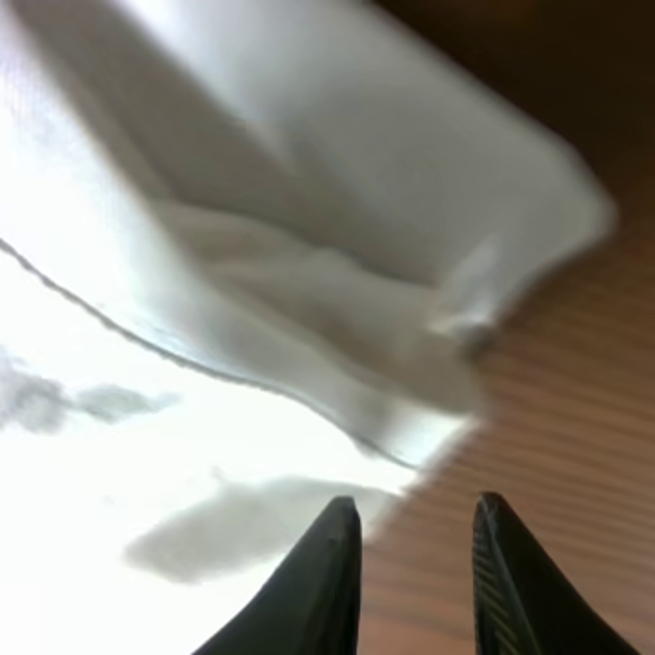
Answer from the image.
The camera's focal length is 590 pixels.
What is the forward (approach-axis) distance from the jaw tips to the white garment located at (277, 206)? Approximately 3.4 cm.
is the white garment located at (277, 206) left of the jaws Yes.
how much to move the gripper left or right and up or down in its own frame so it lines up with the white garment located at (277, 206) Left: 2.5 cm, up: 4.6 cm.
